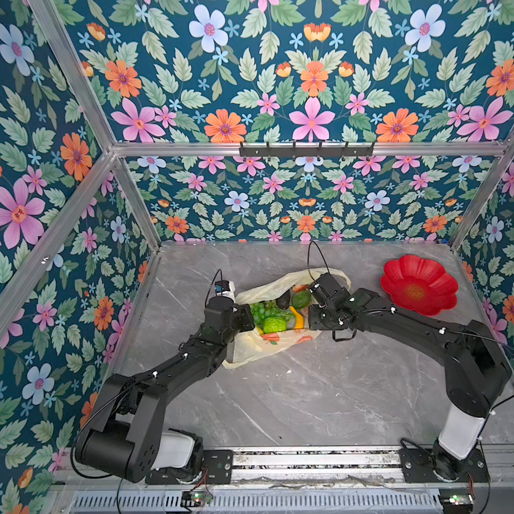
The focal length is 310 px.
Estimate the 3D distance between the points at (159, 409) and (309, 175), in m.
0.83
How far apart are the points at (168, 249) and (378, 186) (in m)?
0.82
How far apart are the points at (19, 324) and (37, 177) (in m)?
0.33
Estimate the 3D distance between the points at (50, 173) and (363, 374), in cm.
95.3
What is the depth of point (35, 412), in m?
0.70
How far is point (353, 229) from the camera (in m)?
1.22
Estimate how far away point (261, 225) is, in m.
1.20
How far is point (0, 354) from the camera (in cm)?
62.2
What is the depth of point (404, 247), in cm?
123.0
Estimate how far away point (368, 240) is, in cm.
126.7
